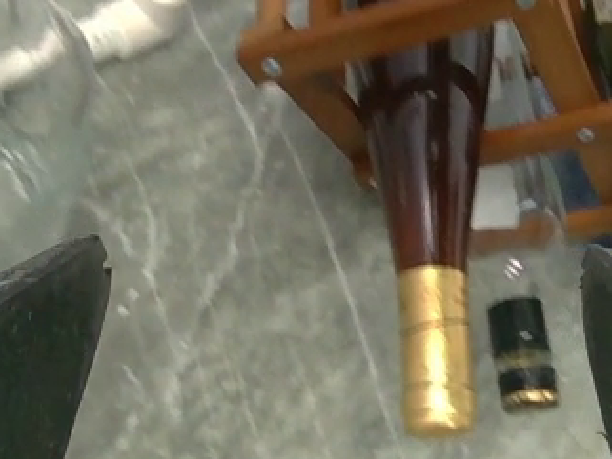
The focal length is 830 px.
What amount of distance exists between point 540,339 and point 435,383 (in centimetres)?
10.6

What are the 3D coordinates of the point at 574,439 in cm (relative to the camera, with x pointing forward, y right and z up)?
(48.4, 15.9, -12.3)

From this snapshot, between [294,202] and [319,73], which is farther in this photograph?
[294,202]

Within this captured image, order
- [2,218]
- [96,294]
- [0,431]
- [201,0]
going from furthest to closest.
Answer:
[201,0] → [2,218] → [96,294] → [0,431]

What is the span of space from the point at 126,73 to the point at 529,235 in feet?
0.829

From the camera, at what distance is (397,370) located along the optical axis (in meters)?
0.465

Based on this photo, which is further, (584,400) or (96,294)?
(584,400)

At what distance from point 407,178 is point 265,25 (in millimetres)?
85

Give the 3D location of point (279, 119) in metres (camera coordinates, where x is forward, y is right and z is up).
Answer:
(0.516, -0.016, 0.070)

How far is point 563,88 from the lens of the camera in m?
0.358

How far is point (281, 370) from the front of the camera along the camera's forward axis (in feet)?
1.453

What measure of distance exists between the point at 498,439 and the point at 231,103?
25.3 centimetres

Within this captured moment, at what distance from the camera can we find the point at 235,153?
495 millimetres

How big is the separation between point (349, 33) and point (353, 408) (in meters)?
0.217

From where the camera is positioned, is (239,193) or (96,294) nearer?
(96,294)

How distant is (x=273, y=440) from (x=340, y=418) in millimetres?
39

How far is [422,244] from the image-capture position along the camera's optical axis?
33.3cm

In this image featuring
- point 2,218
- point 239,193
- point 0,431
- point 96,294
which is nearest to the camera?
point 0,431

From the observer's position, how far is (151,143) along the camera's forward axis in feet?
1.570

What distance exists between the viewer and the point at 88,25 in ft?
1.533

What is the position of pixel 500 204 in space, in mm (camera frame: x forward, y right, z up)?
(443, 107, 14)

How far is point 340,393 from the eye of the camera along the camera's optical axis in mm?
449

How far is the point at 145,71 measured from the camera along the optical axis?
500mm
